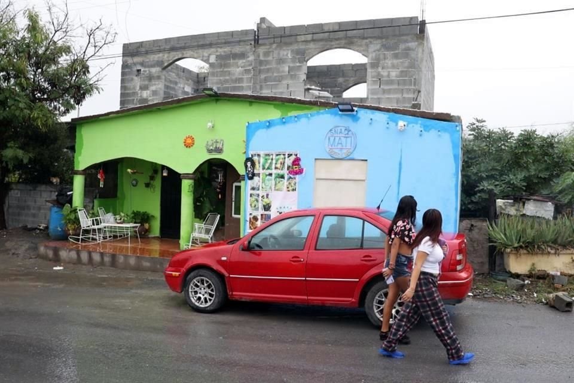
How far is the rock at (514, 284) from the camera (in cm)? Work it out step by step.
Edge pixels: (506, 280), (524, 286)
True size ≈ 32.7 cm
Size in the image = √((524 − 506)² + (286 − 280)²) = 19 px
Focal length ≈ 510 px
Depth = focal length × true size ÷ size in the image = 510 × 32.7 ÷ 19 = 877.7 cm
